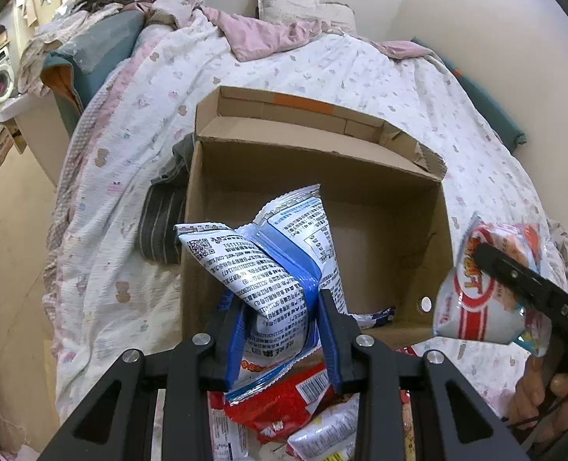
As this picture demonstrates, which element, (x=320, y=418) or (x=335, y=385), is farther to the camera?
(x=320, y=418)

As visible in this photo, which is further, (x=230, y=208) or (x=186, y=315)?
(x=230, y=208)

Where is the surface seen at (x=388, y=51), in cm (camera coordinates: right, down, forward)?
(50.3, -86.2, 83.2)

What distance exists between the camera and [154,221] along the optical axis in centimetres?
24.7

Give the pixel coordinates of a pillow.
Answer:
[303, 4]

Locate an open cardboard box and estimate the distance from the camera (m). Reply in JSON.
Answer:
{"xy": [358, 171], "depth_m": 0.242}

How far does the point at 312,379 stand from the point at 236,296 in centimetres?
11.9

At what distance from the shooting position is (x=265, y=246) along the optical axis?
0.382 feet

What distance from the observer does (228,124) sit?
25.5 cm

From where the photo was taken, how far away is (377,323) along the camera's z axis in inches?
10.76

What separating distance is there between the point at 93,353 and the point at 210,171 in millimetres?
262

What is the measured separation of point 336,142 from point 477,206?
0.45m

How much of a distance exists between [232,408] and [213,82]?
55.3 centimetres

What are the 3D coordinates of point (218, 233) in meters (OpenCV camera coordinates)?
(-0.030, 0.001, 0.107)

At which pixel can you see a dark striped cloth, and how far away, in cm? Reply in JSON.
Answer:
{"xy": [160, 226], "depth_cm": 24.8}

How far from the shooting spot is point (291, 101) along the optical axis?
13.35 inches

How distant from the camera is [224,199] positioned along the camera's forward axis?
283 millimetres

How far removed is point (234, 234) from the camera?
0.362 ft

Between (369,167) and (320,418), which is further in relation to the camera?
(369,167)

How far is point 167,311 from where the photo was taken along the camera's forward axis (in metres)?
0.23

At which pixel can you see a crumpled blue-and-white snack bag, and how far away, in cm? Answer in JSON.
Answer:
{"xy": [264, 257], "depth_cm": 11.1}

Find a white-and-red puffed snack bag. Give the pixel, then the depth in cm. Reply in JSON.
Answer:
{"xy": [471, 307], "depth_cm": 13.0}
